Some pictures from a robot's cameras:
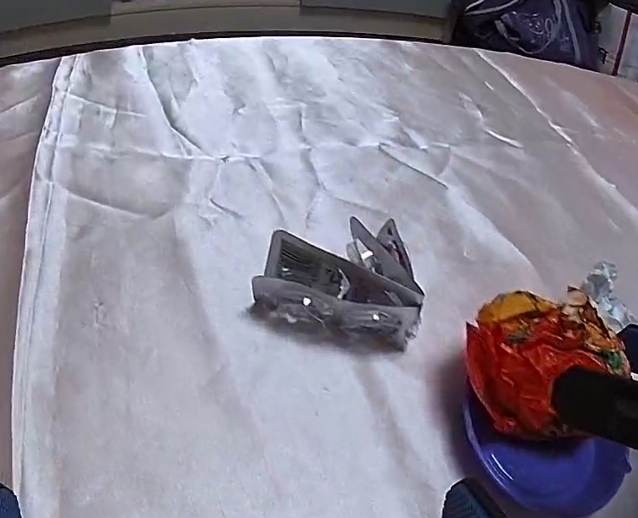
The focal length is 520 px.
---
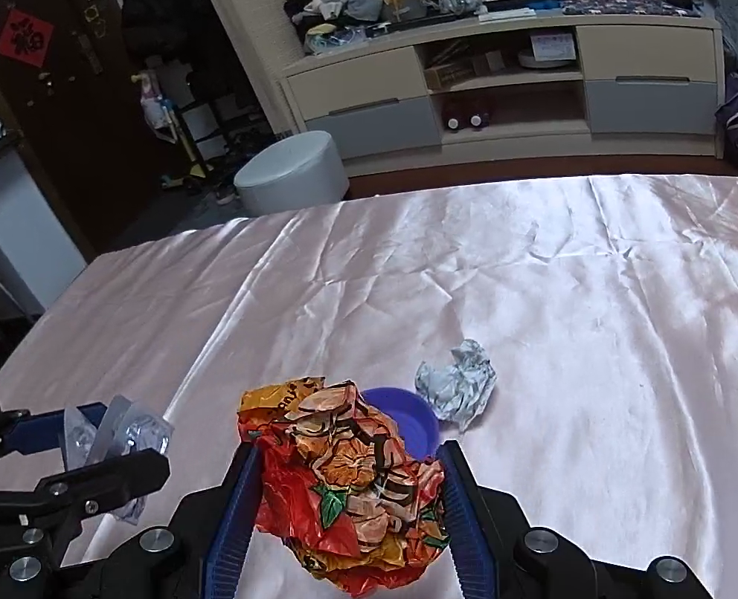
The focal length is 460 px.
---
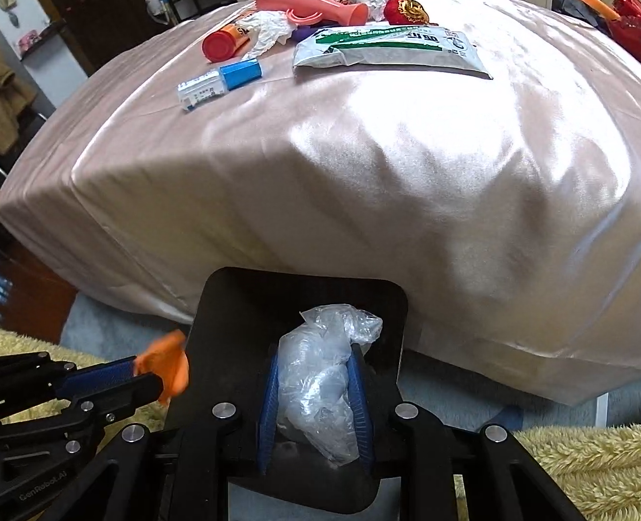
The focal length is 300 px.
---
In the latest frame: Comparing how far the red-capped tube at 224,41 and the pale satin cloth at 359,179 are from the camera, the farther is the red-capped tube.
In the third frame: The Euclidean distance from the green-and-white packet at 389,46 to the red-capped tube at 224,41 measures 0.150 m.
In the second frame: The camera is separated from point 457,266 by 0.394 m.
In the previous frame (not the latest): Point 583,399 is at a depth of 0.252 m.
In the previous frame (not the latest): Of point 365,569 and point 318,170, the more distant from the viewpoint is point 318,170.
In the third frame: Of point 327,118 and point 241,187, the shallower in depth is point 327,118.
